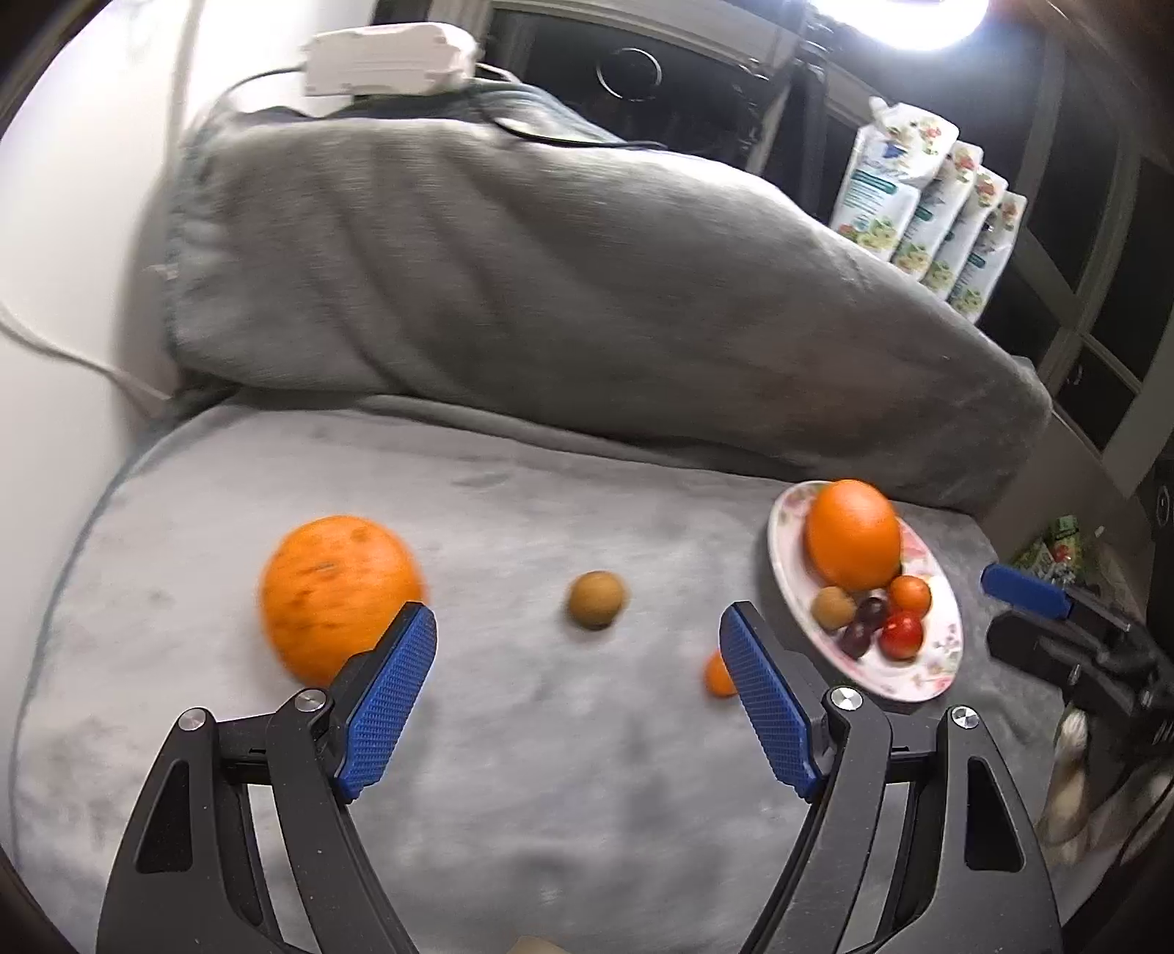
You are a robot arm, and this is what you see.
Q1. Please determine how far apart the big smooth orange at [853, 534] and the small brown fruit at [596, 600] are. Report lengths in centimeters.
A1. 16.6 centimeters

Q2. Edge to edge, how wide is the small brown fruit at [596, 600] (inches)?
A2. 1.0 inches

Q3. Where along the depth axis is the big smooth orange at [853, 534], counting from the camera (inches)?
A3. 9.4 inches

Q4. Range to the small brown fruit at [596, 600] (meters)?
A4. 0.206 meters

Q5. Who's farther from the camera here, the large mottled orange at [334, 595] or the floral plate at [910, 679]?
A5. the floral plate

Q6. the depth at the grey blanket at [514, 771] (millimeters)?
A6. 158 millimeters

